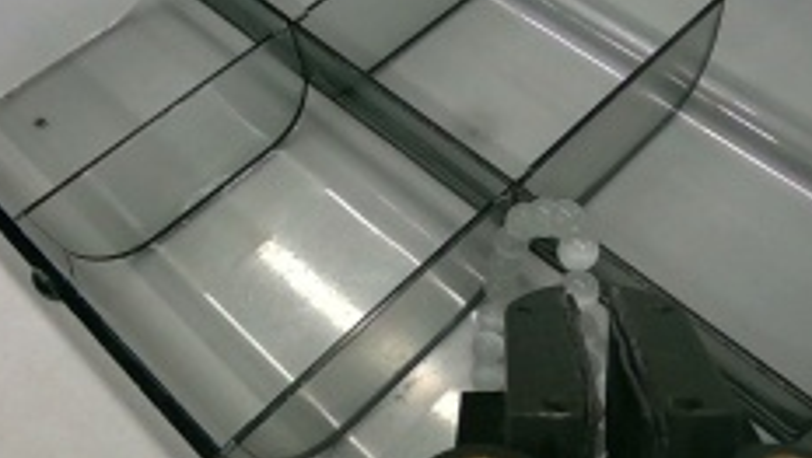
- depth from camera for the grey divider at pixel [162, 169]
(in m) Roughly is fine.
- Its depth is about 0.16 m.
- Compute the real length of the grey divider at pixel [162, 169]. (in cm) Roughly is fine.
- 6 cm.
